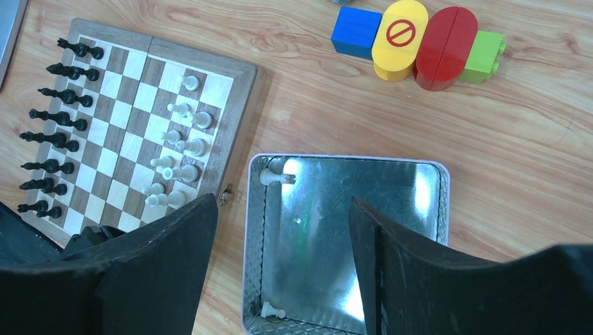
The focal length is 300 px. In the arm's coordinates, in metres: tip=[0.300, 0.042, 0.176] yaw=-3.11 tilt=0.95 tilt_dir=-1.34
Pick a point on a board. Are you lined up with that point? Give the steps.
Board: pixel (140, 65)
Where the gripper would land if lowered vertically: (334, 190)
Error right in the image: about -0.223 m
Error up in the image: about 0.149 m
Image right, in the arm's axes = (cos(yaw), sin(yaw)) = (cos(-3.11), sin(-3.11)) = (-1.000, -0.032)
Image up, in the arm's axes = (-sin(yaw), cos(yaw)) = (0.032, -1.000)
Move = error right * image right + error up * image up = -0.223 * (-1.000, -0.032) + 0.149 * (0.032, -1.000) = (0.228, -0.142) m
New position = tip + move = (0.300, 0.042) + (0.228, -0.142) = (0.528, -0.100) m
Length of the move = sqrt(0.228^2 + (-0.142)^2) = 0.269 m
Lined up (within 0.02 m)? 0.269 >= 0.02, so no
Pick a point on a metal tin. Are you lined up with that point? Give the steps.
Metal tin: pixel (299, 272)
Where the gripper would land if lowered vertically: (334, 190)
Error right in the image: about -0.038 m
Error up in the image: about -0.085 m
Image right, in the arm's axes = (cos(yaw), sin(yaw)) = (cos(-3.11), sin(-3.11)) = (-1.000, -0.032)
Image up, in the arm's axes = (-sin(yaw), cos(yaw)) = (0.032, -1.000)
Move = error right * image right + error up * image up = -0.038 * (-1.000, -0.032) + (-0.085) * (0.032, -1.000) = (0.035, 0.086) m
New position = tip + move = (0.300, 0.042) + (0.035, 0.086) = (0.335, 0.128) m
Length of the move = sqrt(0.035^2 + 0.086^2) = 0.093 m
Lined up (within 0.02 m)? 0.093 >= 0.02, so no
